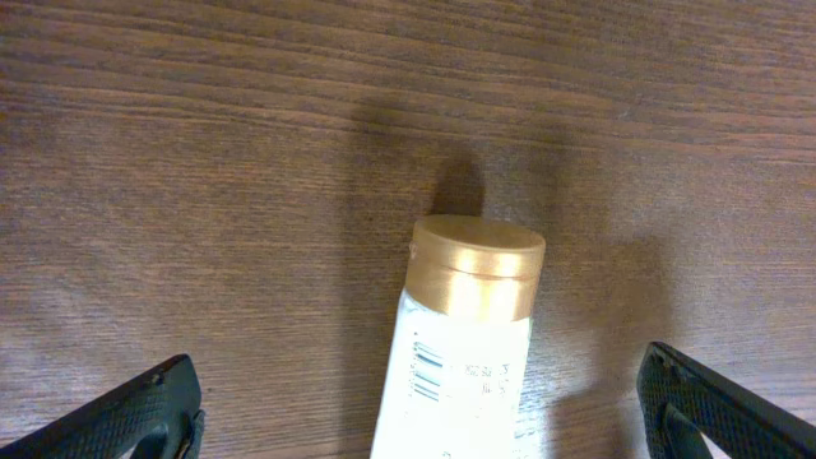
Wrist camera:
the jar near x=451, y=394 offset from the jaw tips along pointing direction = 34 millimetres
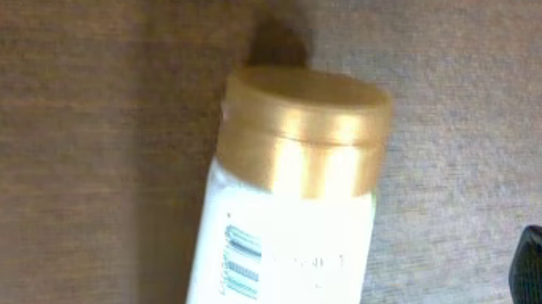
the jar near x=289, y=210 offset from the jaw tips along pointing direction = 38 millimetres
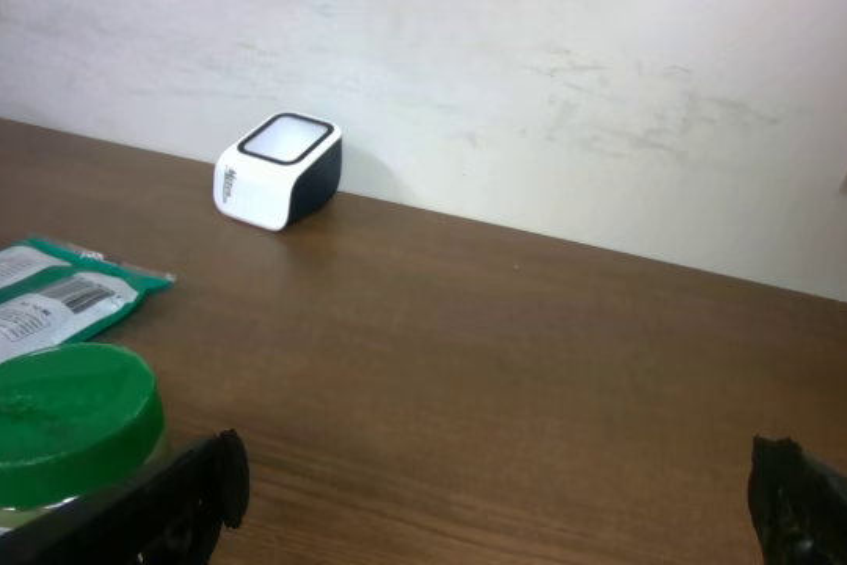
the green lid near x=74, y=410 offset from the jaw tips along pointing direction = 81 millimetres
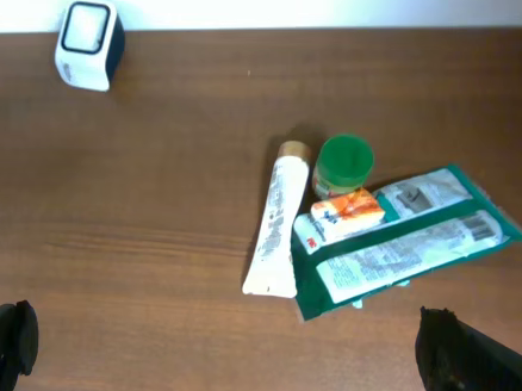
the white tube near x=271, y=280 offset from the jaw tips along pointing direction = 310 millimetres
